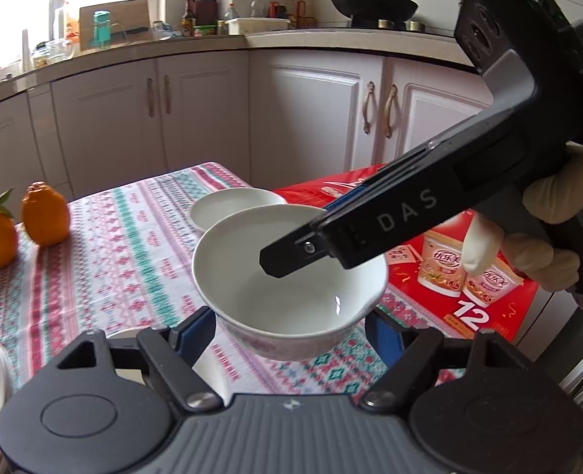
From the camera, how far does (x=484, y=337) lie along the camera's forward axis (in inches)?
3.35

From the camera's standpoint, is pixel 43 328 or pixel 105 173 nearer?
pixel 43 328

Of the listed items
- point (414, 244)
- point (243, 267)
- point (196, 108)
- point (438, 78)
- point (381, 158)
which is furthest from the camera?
point (196, 108)

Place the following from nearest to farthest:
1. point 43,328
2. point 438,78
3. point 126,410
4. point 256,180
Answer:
point 126,410, point 43,328, point 438,78, point 256,180

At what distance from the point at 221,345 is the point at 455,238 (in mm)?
374

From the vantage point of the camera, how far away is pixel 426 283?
34.2 centimetres

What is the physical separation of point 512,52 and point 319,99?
2.842 ft

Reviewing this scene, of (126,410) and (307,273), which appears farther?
(307,273)

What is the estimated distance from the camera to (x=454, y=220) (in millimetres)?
469

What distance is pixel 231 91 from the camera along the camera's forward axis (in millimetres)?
1098

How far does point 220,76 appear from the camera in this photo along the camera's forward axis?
1.034 m

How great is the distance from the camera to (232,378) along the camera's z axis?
220 millimetres

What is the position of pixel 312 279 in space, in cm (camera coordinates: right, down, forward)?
(1.2, 2.5, 18.1)

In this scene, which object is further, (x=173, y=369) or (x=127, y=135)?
(x=127, y=135)

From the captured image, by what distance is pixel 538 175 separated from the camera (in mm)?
97

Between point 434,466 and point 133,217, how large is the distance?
0.469 metres

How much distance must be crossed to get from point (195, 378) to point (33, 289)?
363 millimetres

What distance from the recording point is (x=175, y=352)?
0.263 feet

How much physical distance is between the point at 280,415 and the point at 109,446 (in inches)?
1.38

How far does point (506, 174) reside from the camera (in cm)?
7.6

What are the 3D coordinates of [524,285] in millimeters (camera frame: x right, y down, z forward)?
(331, 69, 334)

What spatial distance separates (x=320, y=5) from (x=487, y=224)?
5.261 feet

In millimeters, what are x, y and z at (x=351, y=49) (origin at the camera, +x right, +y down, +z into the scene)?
(162, -508, 700)
